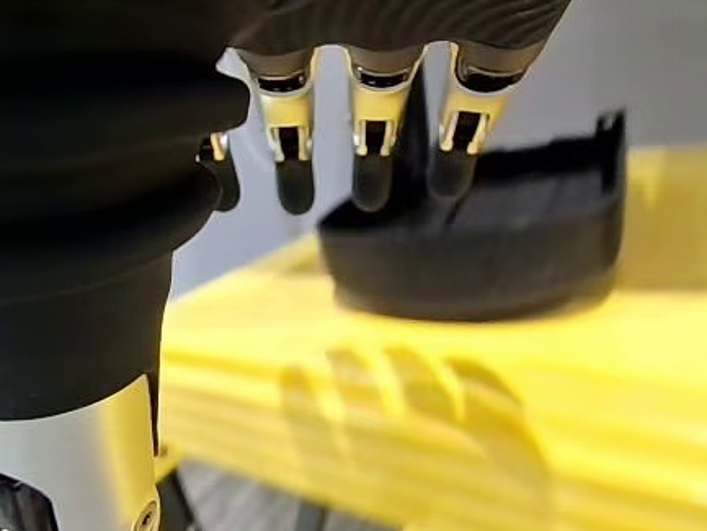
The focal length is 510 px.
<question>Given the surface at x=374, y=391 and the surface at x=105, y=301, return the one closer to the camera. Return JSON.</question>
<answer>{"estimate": "surface at x=105, y=301"}</answer>
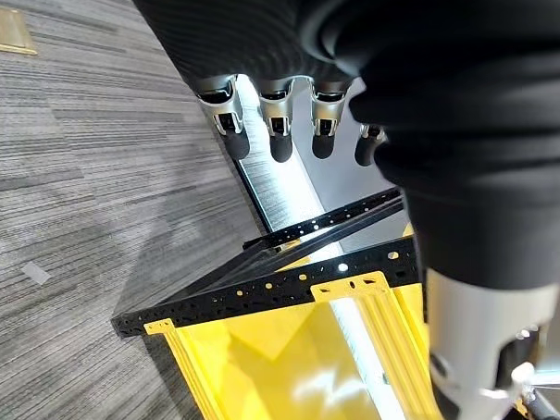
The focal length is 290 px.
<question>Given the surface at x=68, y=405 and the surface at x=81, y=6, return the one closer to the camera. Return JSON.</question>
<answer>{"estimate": "surface at x=68, y=405"}</answer>
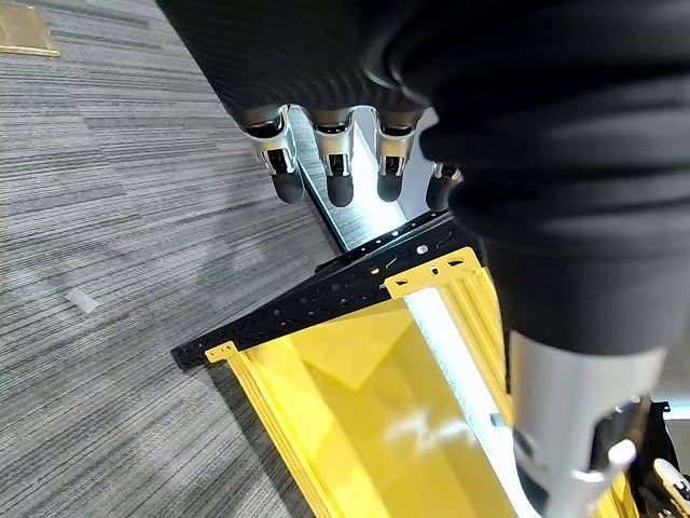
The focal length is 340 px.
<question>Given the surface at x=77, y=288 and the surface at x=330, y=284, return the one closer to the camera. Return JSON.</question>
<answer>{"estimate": "surface at x=330, y=284"}</answer>
